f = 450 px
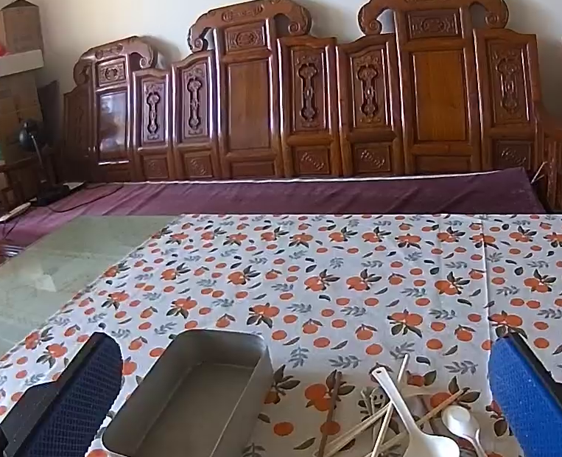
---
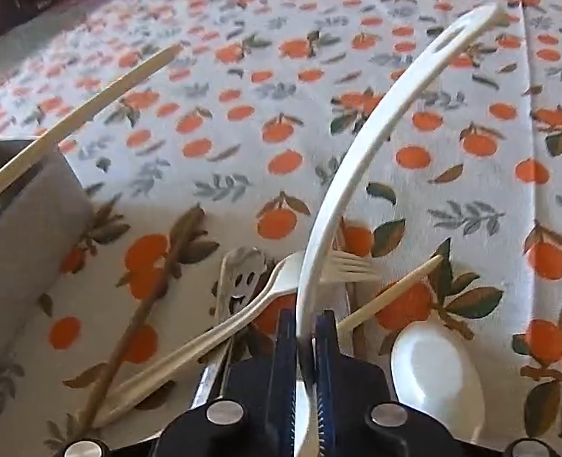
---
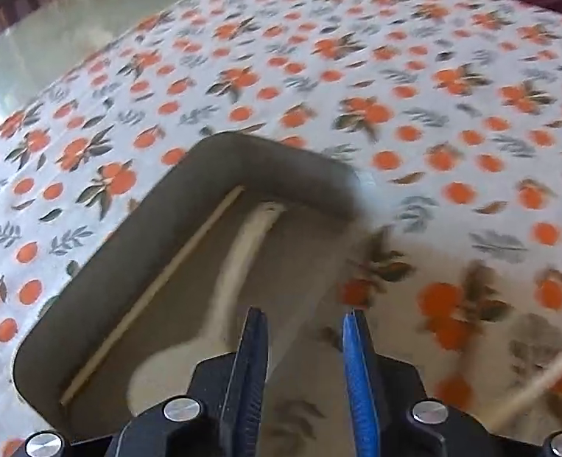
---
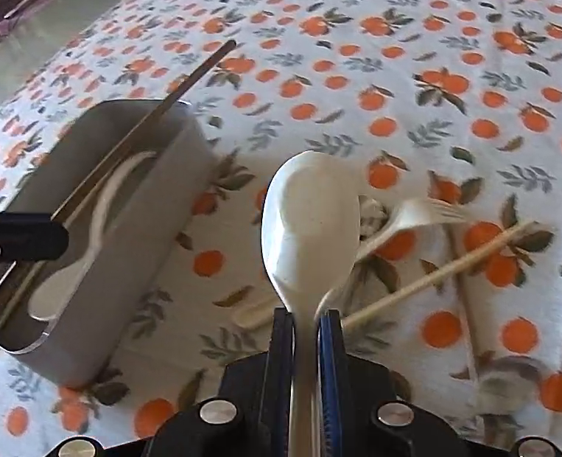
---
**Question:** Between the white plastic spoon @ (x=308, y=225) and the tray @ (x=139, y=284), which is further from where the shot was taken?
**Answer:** The tray.

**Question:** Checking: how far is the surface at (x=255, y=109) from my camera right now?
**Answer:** 1.2 feet.

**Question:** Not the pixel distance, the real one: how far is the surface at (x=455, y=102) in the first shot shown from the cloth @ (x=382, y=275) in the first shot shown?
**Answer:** 3.1 feet.

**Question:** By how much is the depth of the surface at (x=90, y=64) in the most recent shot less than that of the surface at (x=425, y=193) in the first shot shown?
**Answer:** 2.5 feet.

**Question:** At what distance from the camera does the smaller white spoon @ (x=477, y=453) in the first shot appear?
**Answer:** 1.2 feet.

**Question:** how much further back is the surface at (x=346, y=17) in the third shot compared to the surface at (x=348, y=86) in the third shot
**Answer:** 0.3 feet.

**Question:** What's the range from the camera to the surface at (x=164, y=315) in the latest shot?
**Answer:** 0.9 feet.

